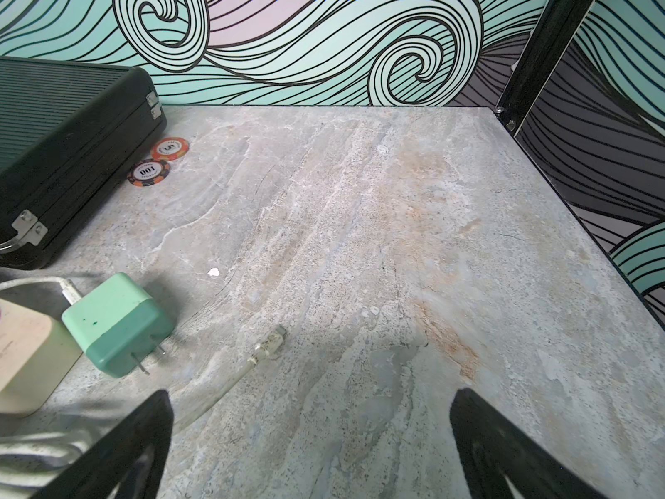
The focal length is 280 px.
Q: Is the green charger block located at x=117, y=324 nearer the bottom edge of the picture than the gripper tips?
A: no
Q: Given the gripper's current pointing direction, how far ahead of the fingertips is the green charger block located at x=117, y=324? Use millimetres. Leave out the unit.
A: 65
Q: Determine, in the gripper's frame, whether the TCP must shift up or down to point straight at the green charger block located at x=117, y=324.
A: down
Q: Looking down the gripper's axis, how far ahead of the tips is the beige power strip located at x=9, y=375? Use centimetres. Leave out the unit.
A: 4.1
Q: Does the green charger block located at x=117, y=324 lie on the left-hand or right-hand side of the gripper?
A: left
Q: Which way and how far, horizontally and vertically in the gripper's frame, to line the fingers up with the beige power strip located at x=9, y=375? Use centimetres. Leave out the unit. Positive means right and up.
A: -15.8, -3.5
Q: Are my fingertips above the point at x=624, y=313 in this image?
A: no
